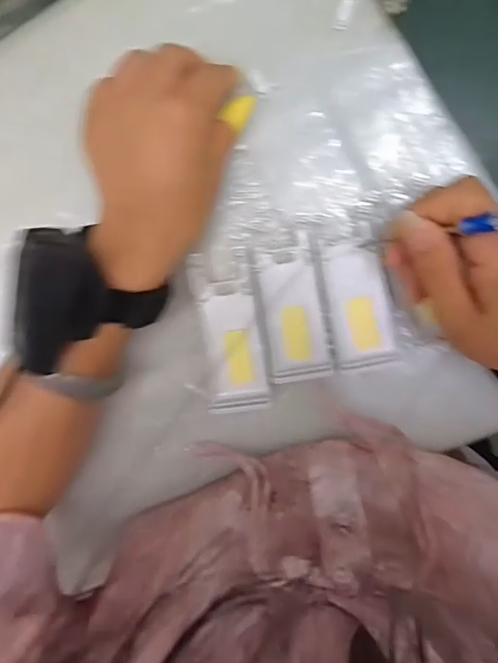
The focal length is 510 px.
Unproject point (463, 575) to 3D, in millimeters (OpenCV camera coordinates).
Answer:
(102, 111, 253)

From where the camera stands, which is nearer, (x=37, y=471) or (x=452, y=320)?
(x=452, y=320)

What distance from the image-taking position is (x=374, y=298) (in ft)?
1.078

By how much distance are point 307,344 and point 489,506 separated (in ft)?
0.439

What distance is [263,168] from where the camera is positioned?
0.326m

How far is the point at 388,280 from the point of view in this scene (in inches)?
12.71

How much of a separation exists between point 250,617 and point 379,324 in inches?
7.02

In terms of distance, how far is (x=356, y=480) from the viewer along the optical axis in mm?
308

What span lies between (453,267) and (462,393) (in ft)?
0.415

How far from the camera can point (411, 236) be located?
0.837 ft

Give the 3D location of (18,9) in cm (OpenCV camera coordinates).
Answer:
(-15.7, -22.3, 32.6)

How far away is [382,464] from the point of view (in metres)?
0.308

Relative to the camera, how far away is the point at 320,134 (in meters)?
0.319

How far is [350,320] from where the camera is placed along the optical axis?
0.334 m

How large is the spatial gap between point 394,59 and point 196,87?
0.131 m

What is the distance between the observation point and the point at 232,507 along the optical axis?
0.315 meters

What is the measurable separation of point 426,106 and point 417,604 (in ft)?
0.906

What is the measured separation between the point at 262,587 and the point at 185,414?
117 millimetres

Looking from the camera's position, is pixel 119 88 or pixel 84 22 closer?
pixel 119 88

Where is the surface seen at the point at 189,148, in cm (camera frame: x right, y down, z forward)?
(-3.1, -10.1, 26.6)
